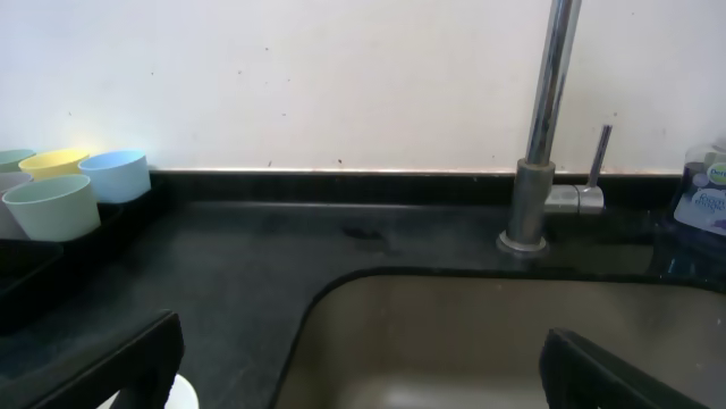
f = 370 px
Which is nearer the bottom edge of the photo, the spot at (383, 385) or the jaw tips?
the spot at (383, 385)
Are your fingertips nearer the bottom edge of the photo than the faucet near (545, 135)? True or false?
true
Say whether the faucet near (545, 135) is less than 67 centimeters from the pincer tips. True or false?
true
